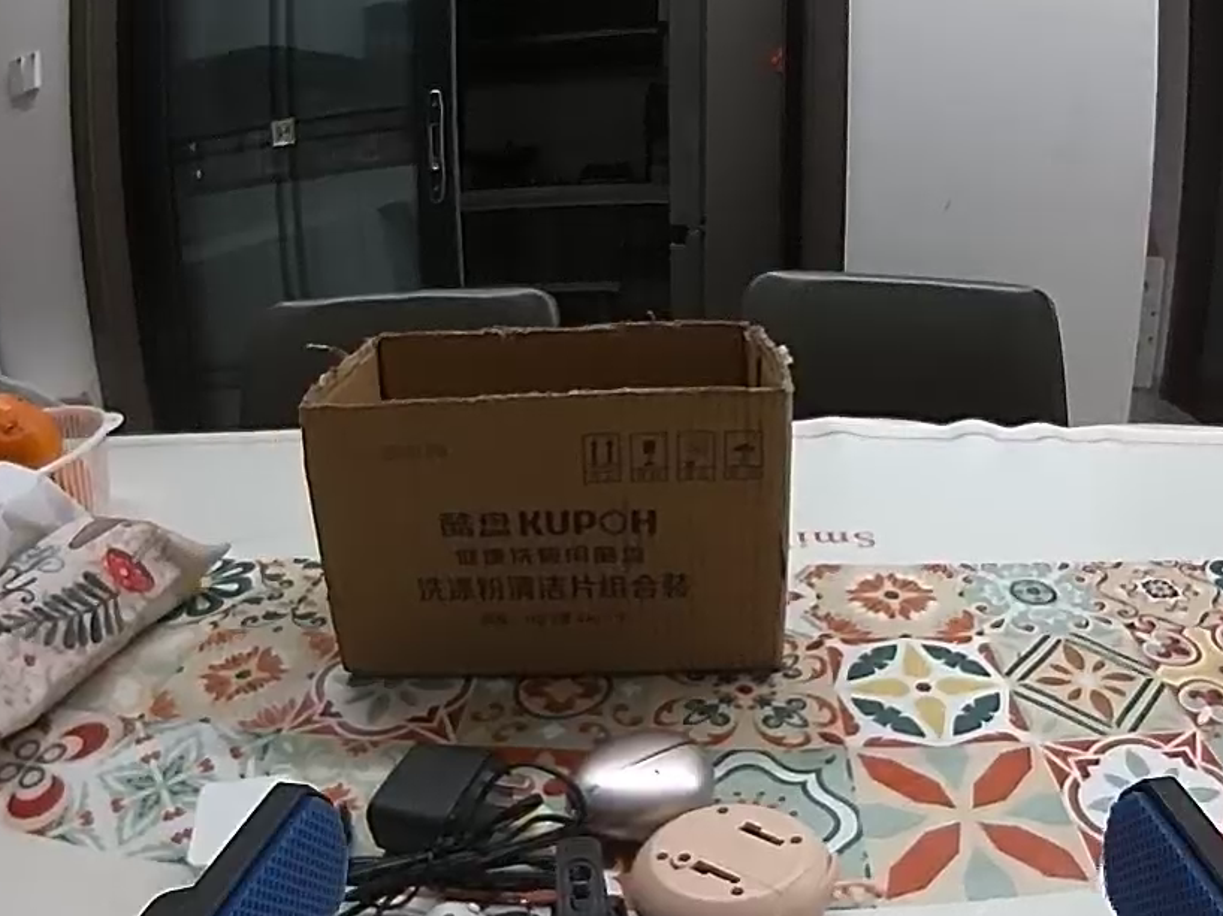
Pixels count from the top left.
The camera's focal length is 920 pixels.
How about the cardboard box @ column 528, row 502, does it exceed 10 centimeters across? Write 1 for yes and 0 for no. 1
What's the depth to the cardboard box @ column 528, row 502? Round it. 42 centimeters
